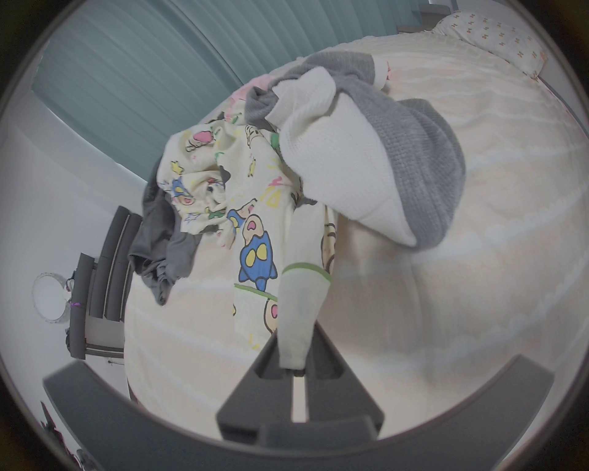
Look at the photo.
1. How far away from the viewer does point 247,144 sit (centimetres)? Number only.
17.2
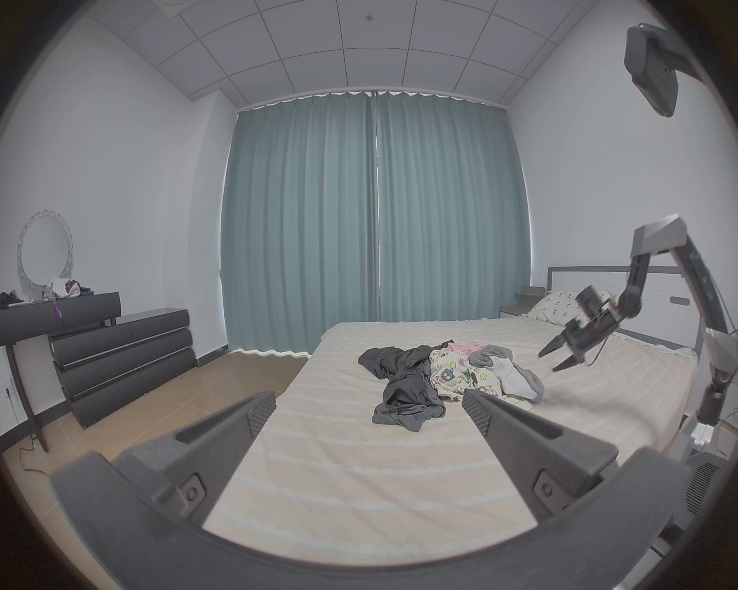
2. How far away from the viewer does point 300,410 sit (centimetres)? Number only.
49.0
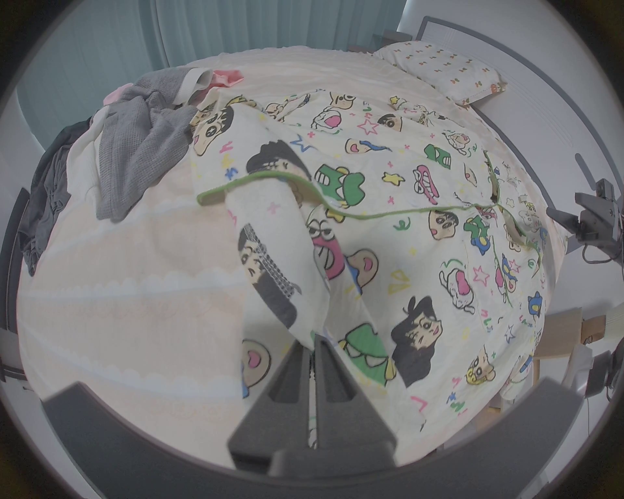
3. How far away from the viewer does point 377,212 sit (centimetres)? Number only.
13.4
